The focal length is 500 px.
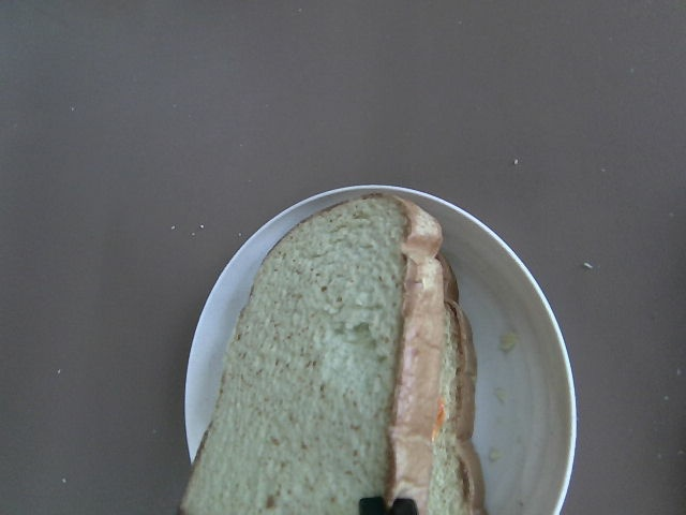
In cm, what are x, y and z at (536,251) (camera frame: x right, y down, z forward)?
(8.7, -0.2, 22.5)

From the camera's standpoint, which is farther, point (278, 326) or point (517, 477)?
point (517, 477)

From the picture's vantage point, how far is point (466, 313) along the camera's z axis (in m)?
0.230

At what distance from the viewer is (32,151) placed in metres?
0.460

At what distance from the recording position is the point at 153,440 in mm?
321

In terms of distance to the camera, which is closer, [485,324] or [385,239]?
[385,239]

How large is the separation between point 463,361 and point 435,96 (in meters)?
0.140

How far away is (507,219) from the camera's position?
0.767 ft

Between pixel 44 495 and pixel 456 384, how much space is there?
0.332 metres

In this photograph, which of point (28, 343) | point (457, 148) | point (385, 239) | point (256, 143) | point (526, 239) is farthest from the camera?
point (28, 343)

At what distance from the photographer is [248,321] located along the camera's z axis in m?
0.191

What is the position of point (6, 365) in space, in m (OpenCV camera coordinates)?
(-0.286, 0.093, 0.418)

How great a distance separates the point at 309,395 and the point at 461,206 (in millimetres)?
130

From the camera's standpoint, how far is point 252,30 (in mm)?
343

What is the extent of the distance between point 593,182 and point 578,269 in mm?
39

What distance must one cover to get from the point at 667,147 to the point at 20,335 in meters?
0.472

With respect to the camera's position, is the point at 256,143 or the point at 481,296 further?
the point at 256,143

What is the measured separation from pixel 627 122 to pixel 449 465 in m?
0.165

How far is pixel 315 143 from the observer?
0.979 feet

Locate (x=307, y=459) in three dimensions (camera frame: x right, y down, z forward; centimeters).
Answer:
(-1.2, 6.3, 15.4)

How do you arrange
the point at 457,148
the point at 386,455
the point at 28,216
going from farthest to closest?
the point at 28,216 > the point at 457,148 > the point at 386,455

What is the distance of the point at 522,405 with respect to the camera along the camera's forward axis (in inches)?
8.30

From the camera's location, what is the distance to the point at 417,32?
27.7cm
